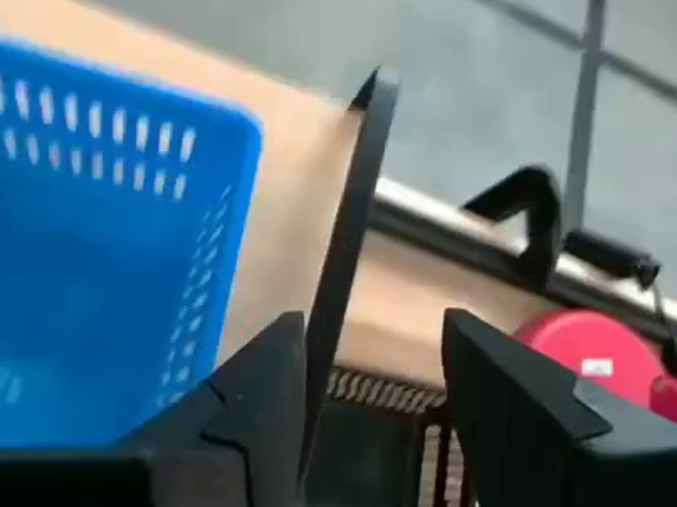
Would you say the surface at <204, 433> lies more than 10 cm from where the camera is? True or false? false
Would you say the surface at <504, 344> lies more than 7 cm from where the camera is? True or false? true
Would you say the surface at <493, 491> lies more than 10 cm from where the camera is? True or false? false
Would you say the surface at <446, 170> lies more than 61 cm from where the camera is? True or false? true
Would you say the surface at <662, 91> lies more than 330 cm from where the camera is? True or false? false
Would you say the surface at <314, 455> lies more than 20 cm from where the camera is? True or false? true
